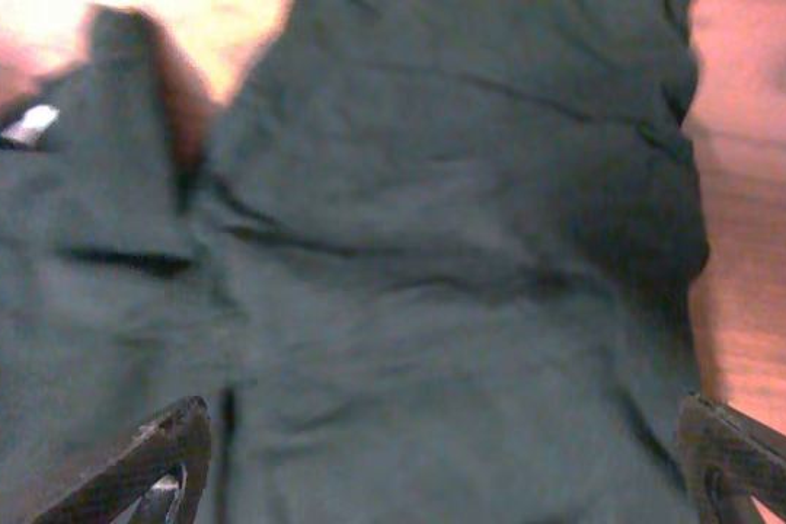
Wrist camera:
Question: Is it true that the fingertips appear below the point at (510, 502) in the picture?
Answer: No.

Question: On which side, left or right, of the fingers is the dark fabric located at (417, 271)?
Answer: Left.

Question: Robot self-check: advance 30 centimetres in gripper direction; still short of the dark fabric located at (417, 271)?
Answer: No.

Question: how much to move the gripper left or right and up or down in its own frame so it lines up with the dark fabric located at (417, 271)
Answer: Left 1.4 centimetres; down 4.3 centimetres.

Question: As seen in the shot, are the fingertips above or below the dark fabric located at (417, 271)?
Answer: Below.

